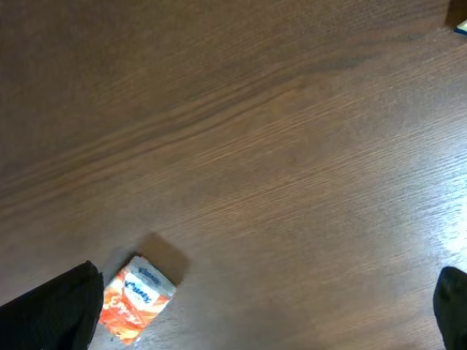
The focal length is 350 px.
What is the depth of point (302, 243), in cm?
32.8
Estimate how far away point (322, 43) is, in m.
0.280
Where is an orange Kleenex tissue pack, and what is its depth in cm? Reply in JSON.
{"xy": [139, 290], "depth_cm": 33.3}
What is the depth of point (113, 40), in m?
0.291
